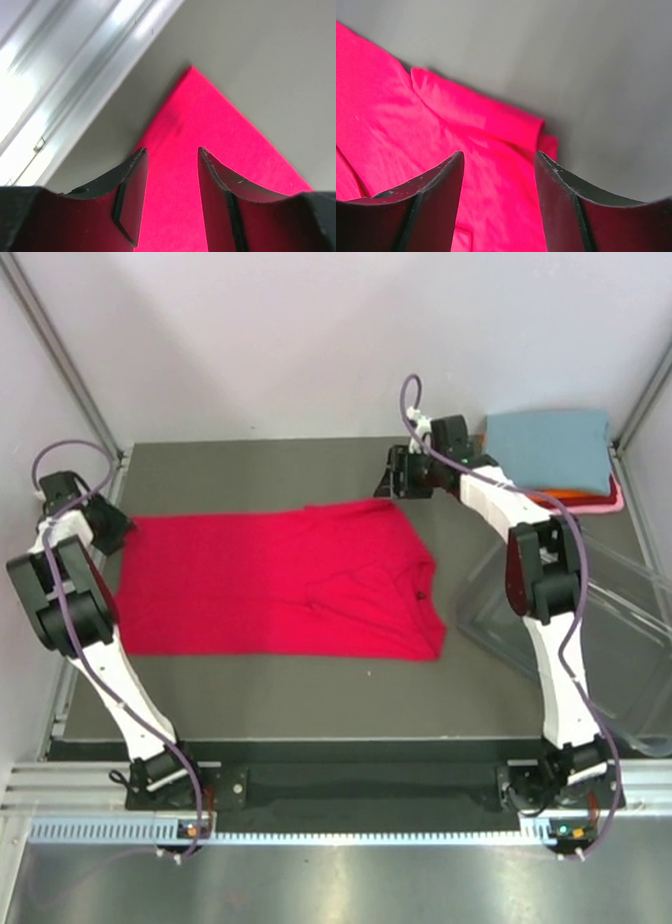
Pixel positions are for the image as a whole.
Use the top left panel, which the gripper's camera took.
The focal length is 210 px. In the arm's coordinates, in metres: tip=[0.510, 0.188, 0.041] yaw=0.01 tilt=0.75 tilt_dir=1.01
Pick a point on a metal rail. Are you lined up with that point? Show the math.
Metal rail: at (79, 68)
Going straight down, the gripper lands at: (161, 144)
Gap right in the picture ~ -0.054 m
Gap up in the picture ~ 0.061 m
Picture right, in the arm's axes = (cos(yaw), sin(yaw)) = (cos(0.01), sin(0.01)) = (1.000, 0.010)
Picture up, in the arm's axes = (-sin(yaw), cos(yaw)) = (-0.010, 1.000)
Move = gap right * picture right + gap up * picture up = -0.054 * (1.000, 0.010) + 0.061 * (-0.010, 1.000) = (-0.055, 0.060) m
New position = tip + move = (0.510, 0.188) + (-0.055, 0.060) = (0.455, 0.248) m
Distance to move = sqrt((-0.055)**2 + 0.060**2) = 0.081 m
Lined up (within 0.02 m)? 0.081 >= 0.02, so no
